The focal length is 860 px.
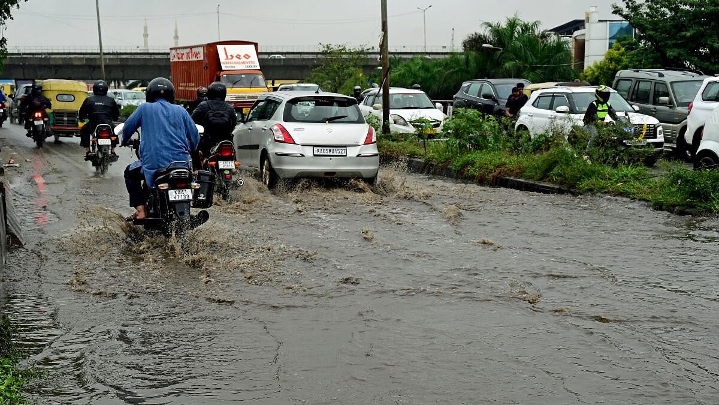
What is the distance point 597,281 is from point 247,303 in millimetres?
2934

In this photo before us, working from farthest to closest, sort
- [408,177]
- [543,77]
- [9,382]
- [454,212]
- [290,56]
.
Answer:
[290,56]
[543,77]
[408,177]
[454,212]
[9,382]

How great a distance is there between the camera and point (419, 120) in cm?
1873

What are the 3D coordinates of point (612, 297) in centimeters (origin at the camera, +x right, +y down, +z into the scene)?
(196, 74, 671)

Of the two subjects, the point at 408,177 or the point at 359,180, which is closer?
the point at 359,180

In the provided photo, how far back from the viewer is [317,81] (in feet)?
167

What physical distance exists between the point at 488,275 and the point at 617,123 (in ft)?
24.0

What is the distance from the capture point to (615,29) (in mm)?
44281

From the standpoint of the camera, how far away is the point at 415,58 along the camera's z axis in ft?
168

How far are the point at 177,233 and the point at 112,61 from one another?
70.2 m

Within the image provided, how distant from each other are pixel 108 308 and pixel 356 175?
6816mm

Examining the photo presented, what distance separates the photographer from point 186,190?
8.28 meters

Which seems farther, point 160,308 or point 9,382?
point 160,308

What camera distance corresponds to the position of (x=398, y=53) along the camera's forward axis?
7981 cm

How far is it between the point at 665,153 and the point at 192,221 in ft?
45.8

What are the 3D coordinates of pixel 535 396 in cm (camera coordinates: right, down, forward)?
(94, 103, 460)

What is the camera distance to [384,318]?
6.21m

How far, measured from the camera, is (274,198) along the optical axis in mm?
12500

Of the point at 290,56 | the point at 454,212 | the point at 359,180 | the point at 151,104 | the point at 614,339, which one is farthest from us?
the point at 290,56

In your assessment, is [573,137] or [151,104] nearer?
[151,104]

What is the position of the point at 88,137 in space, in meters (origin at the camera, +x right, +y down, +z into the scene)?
(-5.21, -1.25, 16.61)

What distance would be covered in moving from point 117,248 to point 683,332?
569 centimetres

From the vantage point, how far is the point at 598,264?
26.2 ft
